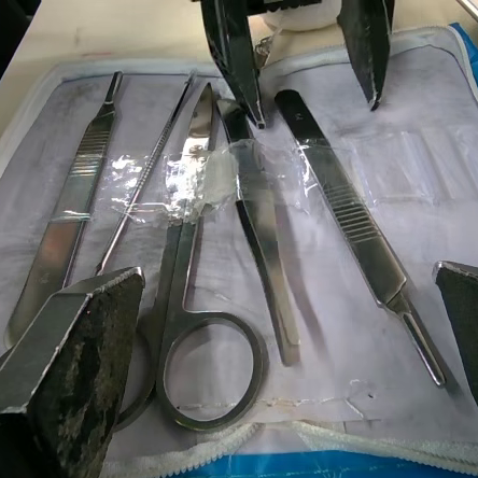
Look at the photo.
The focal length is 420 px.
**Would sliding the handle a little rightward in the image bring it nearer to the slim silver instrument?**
yes

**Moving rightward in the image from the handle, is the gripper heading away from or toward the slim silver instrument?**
toward

